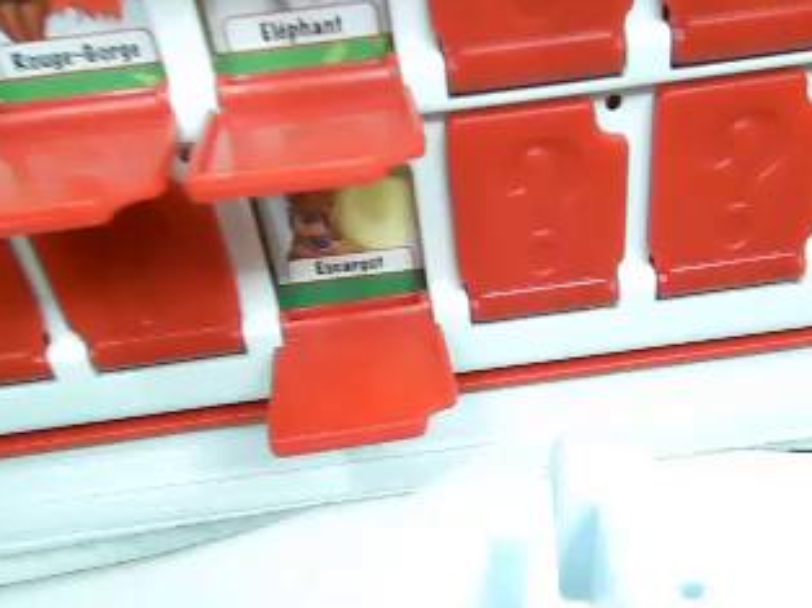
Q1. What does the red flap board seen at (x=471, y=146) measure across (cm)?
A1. 2.8

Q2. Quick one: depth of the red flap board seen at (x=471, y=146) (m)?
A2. 0.133

